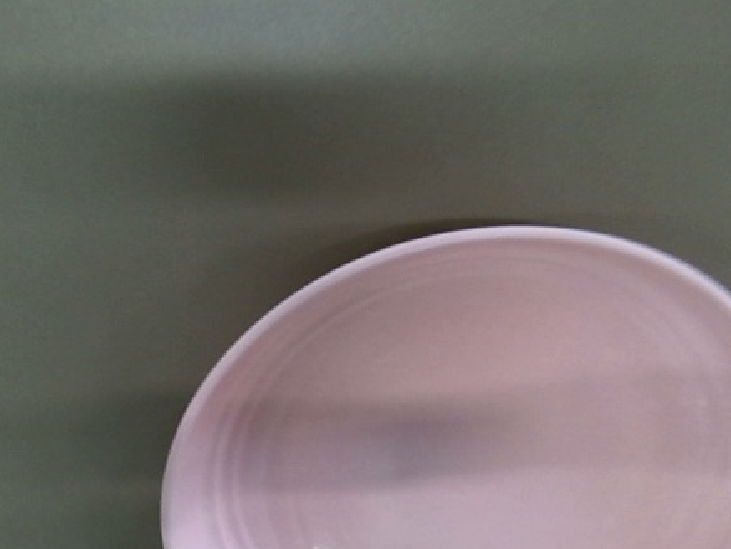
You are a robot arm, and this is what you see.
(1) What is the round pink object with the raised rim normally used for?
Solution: It is normally used for holding or serving food.
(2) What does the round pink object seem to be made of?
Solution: Smooth plastic or ceramic
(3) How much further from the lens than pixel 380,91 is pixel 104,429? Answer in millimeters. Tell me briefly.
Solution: Approximately 27 mm.
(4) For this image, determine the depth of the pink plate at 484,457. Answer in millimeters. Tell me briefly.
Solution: Roughly 214 mm from the viewpoint.
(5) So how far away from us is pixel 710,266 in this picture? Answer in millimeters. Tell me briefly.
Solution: 203 mm from the camera.
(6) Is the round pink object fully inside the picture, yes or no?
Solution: No
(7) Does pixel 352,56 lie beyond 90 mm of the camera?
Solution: Yes
